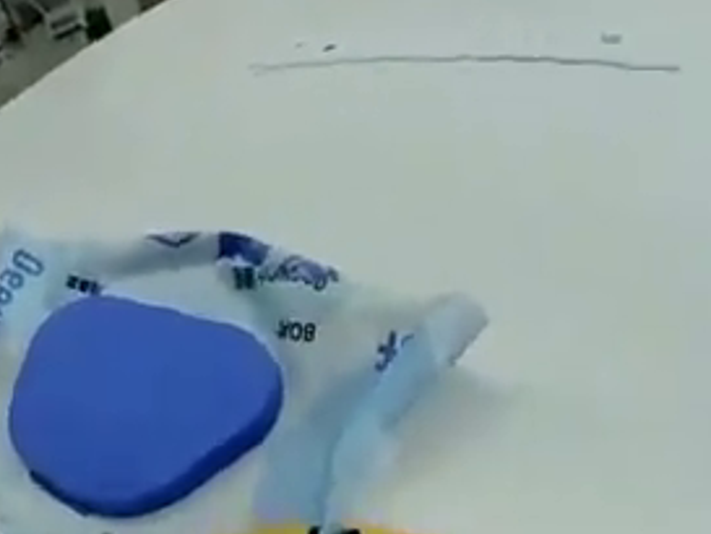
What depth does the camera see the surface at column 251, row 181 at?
About 261mm from the camera.
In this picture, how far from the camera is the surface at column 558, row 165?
Maybe 216mm.
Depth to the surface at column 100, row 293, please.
203mm from the camera.
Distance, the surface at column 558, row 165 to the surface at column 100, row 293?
They're about 194mm apart.
